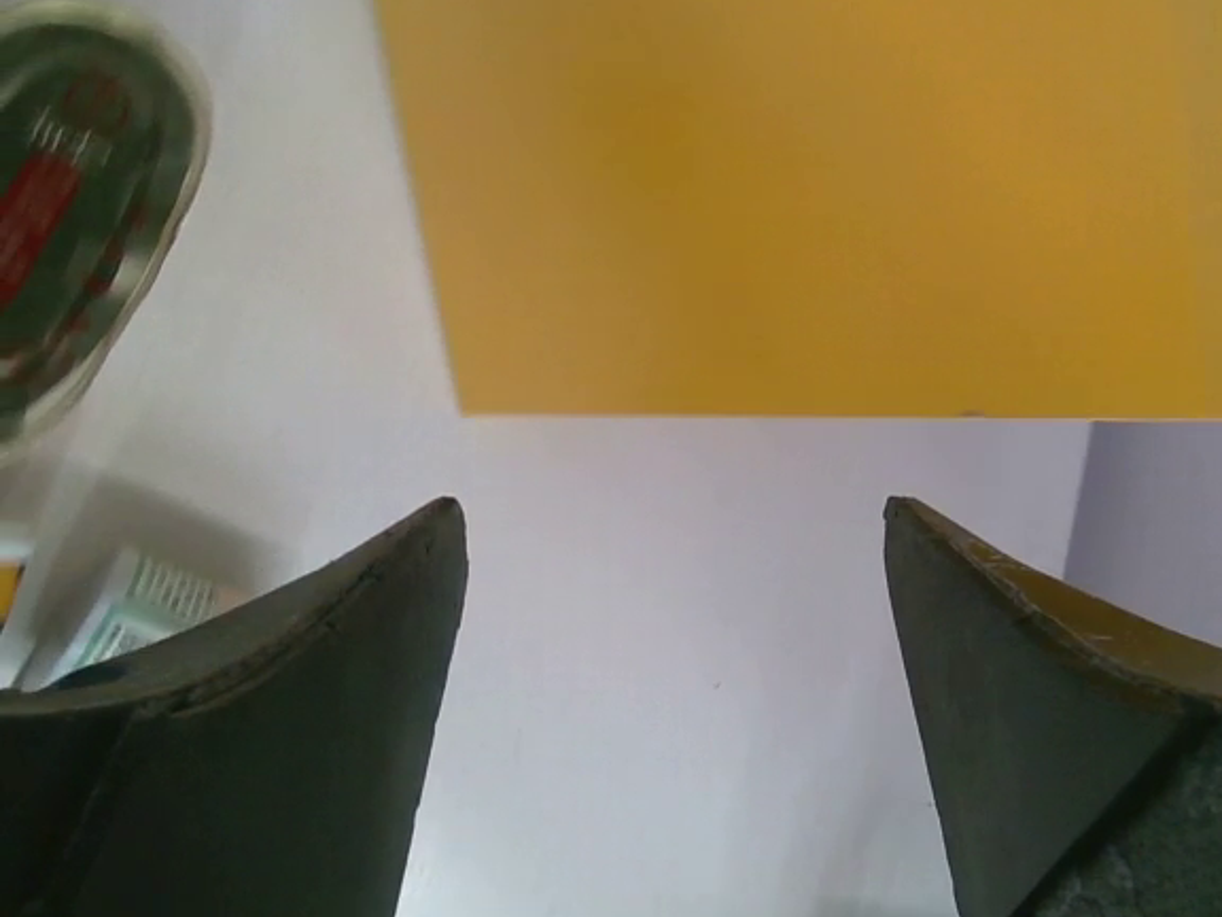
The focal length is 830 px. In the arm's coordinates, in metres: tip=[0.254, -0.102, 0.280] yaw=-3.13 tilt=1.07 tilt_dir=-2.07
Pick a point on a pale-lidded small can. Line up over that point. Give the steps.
Pale-lidded small can: at (107, 119)
Spot straight below the gripper: (260, 467)
Error right in the image ≈ -0.064 m
Error up in the image ≈ 0.112 m
Image right, in the arm's axes = (cos(yaw), sin(yaw)) = (cos(-3.13), sin(-3.13)) = (-1.000, -0.012)
Image up, in the arm's axes = (-sin(yaw), cos(yaw)) = (0.012, -1.000)
Move = error right * image right + error up * image up = -0.064 * (-1.000, -0.012) + 0.112 * (0.012, -1.000) = (0.065, -0.111) m
Target = tip + move = (0.254, -0.102) + (0.065, -0.111) = (0.319, -0.213) m
Distance to move = sqrt(0.065^2 + (-0.111)^2) = 0.129 m
Already lined up (within 0.02 m)? 0.129 >= 0.02, so no
